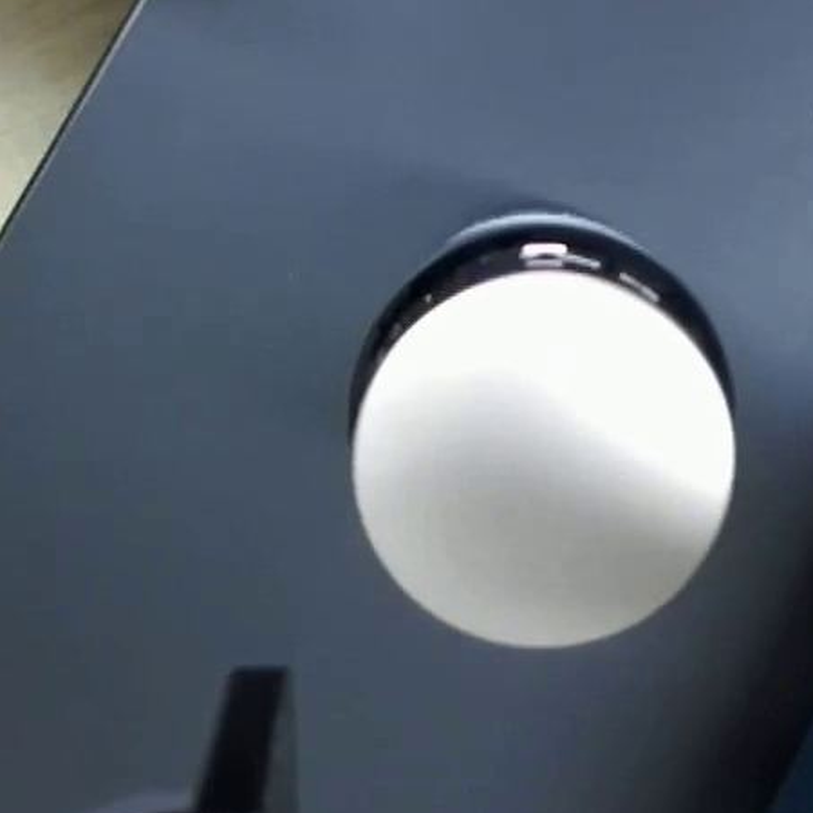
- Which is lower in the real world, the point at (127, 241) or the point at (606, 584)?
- the point at (127, 241)
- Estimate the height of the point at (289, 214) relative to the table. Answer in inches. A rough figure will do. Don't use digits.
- zero inches
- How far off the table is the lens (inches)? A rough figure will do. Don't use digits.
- twelve inches
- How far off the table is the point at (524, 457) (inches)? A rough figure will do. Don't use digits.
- five inches
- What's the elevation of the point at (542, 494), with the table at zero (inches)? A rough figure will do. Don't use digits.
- five inches
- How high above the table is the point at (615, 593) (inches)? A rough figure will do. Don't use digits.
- five inches
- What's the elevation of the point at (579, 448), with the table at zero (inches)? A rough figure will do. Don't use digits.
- five inches
